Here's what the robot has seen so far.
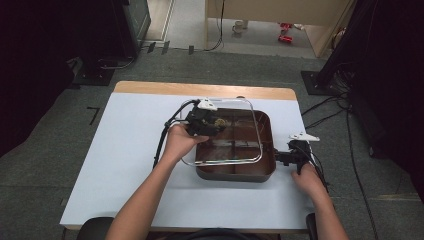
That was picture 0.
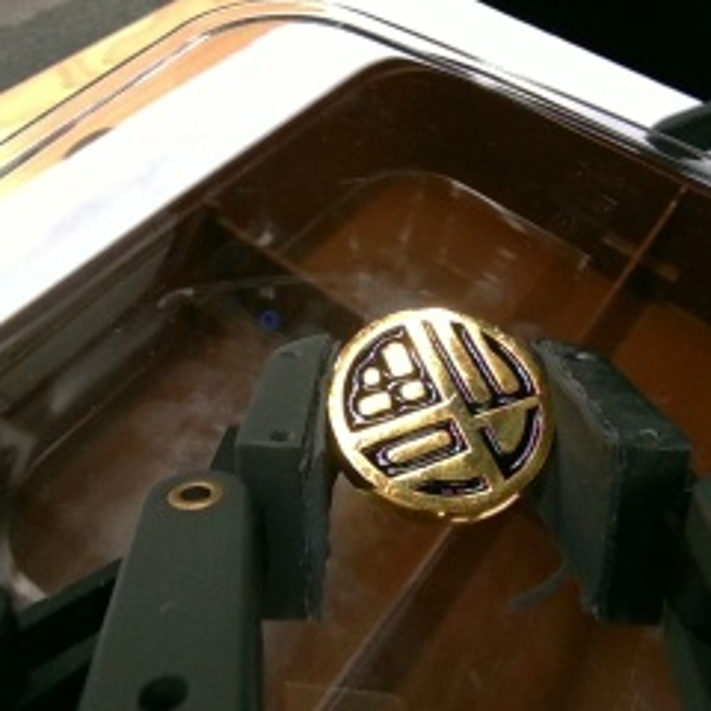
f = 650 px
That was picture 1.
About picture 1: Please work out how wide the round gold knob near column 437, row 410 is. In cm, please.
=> 3.3 cm
